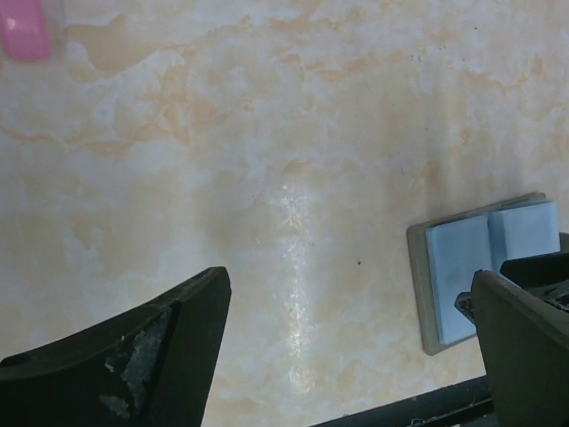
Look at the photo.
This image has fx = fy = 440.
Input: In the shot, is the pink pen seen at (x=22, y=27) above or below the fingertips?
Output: above
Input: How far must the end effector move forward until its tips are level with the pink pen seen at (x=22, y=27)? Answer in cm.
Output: 11.5 cm
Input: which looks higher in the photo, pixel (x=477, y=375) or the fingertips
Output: the fingertips
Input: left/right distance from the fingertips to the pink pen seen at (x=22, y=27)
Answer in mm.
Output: 148 mm to the left
